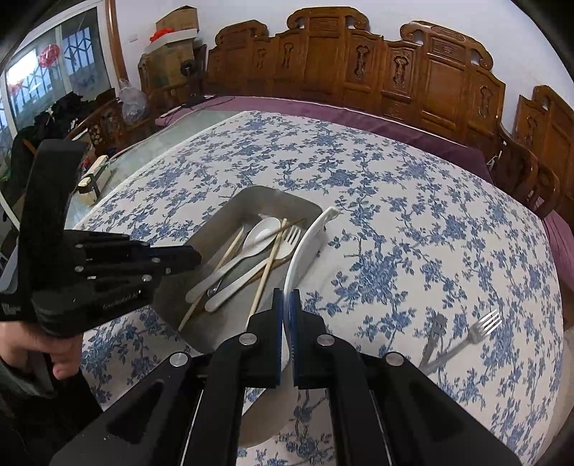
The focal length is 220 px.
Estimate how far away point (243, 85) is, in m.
1.312
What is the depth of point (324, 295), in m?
0.244
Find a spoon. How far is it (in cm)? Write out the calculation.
Pixel: (268, 225)
Opposite edges: (199, 297), (278, 219)
Size in the image = √((278 - 199)² + (297 - 219)²) = 111 px
Real size ≈ 14.3 cm
Depth = focal length · real size / size in the image = 220 · 14.3 / 111 = 28.3 cm
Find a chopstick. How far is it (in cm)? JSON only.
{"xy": [232, 248], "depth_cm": 29.2}
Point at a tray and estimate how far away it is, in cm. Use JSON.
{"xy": [206, 331], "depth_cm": 22.2}
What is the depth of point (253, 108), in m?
1.077
